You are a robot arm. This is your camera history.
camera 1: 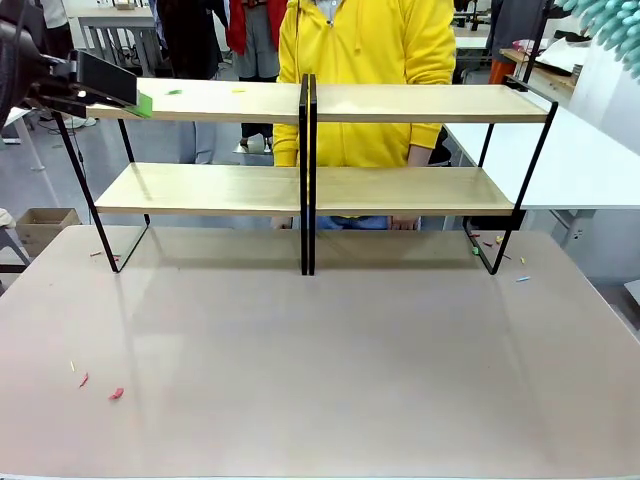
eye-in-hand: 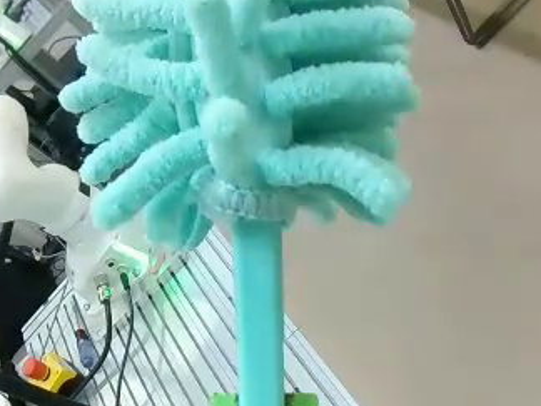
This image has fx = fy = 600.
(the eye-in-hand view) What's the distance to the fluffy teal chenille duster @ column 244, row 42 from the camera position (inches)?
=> 4 in
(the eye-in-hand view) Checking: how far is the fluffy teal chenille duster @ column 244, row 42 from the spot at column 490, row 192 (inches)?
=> 23 in
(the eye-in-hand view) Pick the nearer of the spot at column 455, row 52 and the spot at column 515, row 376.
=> The spot at column 515, row 376
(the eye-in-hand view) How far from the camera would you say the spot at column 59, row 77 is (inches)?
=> 100 in
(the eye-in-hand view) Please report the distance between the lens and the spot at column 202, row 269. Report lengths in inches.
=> 39 in
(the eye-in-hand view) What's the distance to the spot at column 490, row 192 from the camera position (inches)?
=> 25 in
